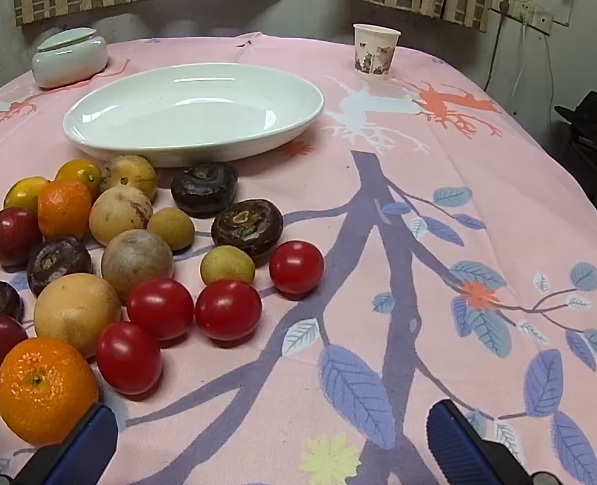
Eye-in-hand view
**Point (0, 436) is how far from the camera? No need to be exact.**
11 cm from the camera.

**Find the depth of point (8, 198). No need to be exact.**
It's about 21 cm away.

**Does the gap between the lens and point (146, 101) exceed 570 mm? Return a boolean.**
False

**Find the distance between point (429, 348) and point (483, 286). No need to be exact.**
approx 7 cm

